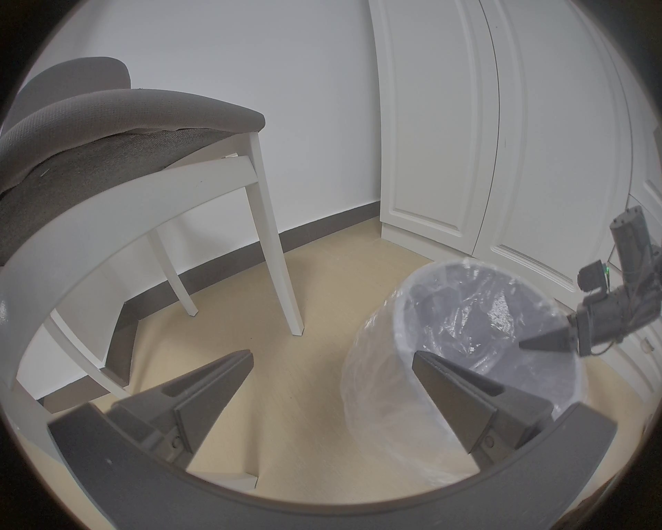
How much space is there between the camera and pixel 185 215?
1.510 ft

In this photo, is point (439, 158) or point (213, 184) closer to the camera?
point (213, 184)

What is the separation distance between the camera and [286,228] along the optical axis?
0.72 meters

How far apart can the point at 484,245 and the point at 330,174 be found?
0.65 meters

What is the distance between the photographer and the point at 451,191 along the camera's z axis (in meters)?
0.46

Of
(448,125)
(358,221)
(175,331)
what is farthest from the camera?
(358,221)

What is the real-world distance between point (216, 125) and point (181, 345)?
54.5 centimetres

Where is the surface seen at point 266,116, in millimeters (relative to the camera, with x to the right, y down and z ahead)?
(-220, -502, 470)

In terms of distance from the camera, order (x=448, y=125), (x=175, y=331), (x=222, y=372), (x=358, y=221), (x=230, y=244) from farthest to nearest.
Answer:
1. (x=358, y=221)
2. (x=230, y=244)
3. (x=175, y=331)
4. (x=448, y=125)
5. (x=222, y=372)

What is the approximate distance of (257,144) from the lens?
0.20 metres

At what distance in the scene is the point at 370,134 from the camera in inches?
29.54

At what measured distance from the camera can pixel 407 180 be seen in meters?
0.56

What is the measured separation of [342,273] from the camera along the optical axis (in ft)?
2.00

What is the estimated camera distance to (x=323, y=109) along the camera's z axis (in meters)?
0.57

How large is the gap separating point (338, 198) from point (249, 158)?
0.66 m

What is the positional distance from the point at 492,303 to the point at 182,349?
680mm

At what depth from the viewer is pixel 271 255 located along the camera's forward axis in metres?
0.29

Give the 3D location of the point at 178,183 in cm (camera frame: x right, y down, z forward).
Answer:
(-11.4, -6.1, 10.0)

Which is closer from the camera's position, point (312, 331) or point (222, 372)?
point (222, 372)

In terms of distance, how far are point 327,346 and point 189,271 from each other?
54.4cm

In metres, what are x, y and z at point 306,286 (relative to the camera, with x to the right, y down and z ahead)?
(-0.078, 0.070, 0.565)

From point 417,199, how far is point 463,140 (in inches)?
9.91

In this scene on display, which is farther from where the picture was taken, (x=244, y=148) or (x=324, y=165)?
(x=324, y=165)
